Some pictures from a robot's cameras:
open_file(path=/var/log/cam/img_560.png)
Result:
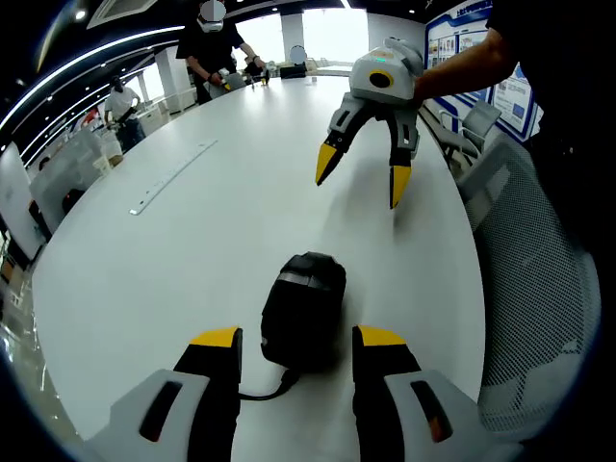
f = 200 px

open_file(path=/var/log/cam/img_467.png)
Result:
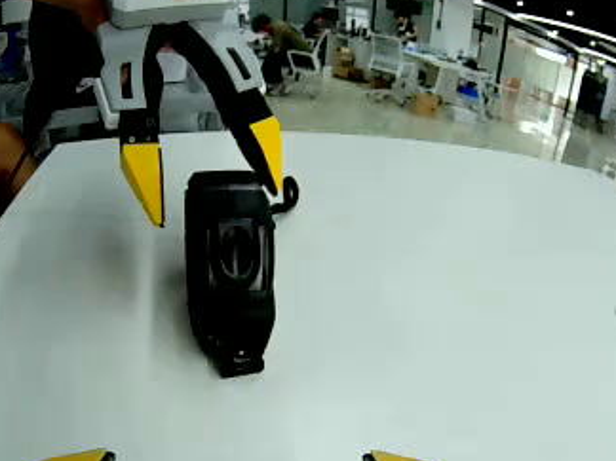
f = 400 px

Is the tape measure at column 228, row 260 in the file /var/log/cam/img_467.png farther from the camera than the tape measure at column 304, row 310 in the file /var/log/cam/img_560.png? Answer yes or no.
yes
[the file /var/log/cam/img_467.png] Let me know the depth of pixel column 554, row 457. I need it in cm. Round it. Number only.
17
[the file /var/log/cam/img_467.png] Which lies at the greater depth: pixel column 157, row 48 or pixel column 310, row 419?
pixel column 157, row 48
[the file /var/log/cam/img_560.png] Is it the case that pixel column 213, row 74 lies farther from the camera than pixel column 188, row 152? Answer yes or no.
yes
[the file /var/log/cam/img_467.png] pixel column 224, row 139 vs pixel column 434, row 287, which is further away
pixel column 224, row 139
